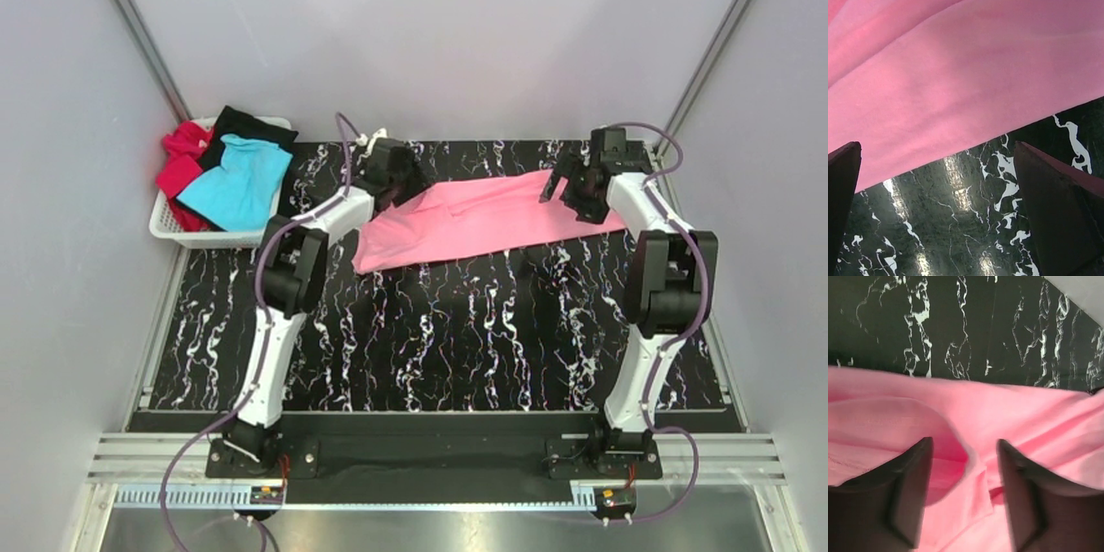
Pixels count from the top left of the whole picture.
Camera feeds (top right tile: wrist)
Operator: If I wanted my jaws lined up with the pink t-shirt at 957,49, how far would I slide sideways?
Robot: The left/right displacement of the pink t-shirt at 957,49 relative to the tool tip is 1.6 cm right.
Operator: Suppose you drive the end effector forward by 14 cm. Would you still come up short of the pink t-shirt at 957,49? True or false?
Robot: false
